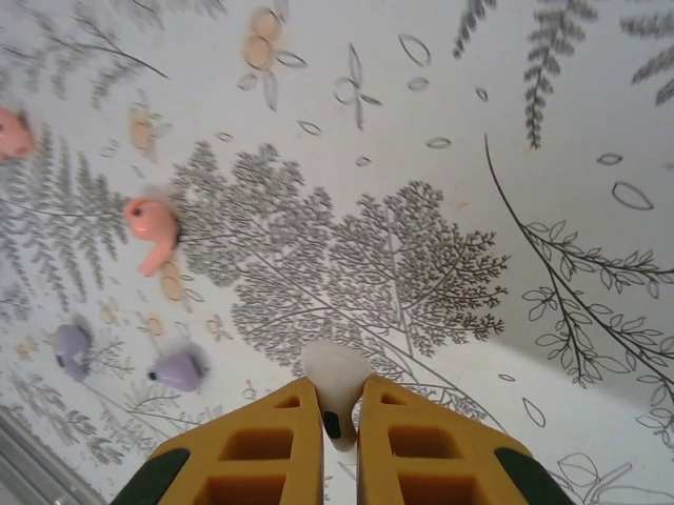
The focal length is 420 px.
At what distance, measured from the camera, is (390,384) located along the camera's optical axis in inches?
3.45

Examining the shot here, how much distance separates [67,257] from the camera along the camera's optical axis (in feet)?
0.652

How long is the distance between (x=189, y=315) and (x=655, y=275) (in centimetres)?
15.2

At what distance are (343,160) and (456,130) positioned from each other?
0.106 feet

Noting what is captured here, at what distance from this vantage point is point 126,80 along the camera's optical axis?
152mm

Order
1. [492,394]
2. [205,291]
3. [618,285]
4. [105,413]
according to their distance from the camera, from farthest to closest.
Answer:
[105,413], [205,291], [492,394], [618,285]

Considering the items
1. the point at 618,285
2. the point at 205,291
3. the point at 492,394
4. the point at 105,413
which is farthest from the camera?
the point at 105,413

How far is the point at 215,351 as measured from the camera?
0.164 m

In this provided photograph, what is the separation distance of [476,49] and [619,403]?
0.299 ft

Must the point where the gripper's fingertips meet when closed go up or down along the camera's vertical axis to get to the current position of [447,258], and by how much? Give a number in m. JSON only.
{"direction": "up", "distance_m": 0.032}

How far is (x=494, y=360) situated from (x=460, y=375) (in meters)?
0.011

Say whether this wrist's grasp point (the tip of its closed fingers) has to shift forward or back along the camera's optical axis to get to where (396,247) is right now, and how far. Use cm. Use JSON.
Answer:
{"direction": "forward", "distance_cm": 2.4}

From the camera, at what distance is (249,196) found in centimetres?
13.8

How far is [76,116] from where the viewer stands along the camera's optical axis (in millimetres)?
170

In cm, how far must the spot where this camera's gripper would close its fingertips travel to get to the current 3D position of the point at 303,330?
4.9

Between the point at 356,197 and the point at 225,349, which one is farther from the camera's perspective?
the point at 225,349

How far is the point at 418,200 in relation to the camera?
111mm

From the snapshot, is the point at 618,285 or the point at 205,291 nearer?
the point at 618,285

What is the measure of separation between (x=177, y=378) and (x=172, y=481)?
11.6cm

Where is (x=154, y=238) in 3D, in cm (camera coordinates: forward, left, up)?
(15.0, 6.7, 0.5)

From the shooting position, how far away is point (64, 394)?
234mm

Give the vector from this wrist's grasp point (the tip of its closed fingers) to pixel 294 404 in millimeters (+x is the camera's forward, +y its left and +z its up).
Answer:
(-12, 9, 4)

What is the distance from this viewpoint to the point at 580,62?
0.286 feet

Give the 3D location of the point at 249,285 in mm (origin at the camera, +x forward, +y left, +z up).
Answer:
(147, 32, -12)

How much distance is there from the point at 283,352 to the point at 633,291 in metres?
0.105

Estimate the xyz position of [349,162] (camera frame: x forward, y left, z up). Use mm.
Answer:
(118, -3, 25)

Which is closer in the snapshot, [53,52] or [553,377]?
[553,377]
